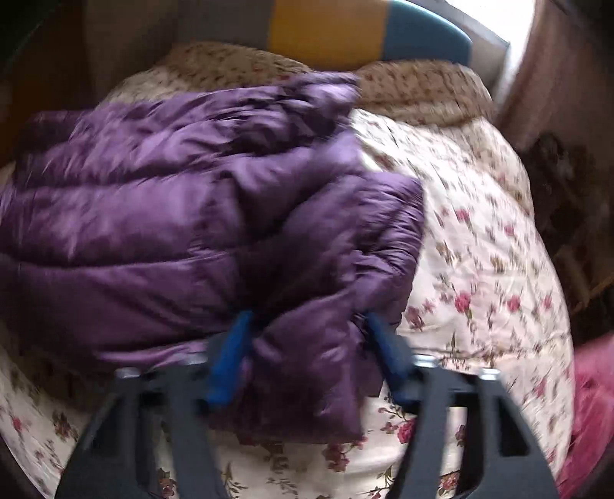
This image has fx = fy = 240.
Roughly how far is pixel (398, 268) from pixel (332, 393) in the actual scene in millimetres?
Answer:
About 80 millimeters
What's the distance from my viewpoint to pixel (398, 268) in millimetres?
Answer:
About 131 millimeters
Pixel (155, 257) from pixel (432, 212), distance in millimetres?
Answer:
About 244 millimeters
Find the depth of pixel (259, 265). [millimetres]
Answer:
About 114 millimeters
Compute the depth of pixel (432, 212) in camera coordinates. [millimetres]
Answer:
About 219 millimeters
Which one is closer to the lens, pixel (491, 280) or pixel (332, 393), in this image?
Answer:
Pixel (332, 393)
Estimate the camera's range to pixel (327, 456). [millimetres]
Answer:
About 102 millimeters
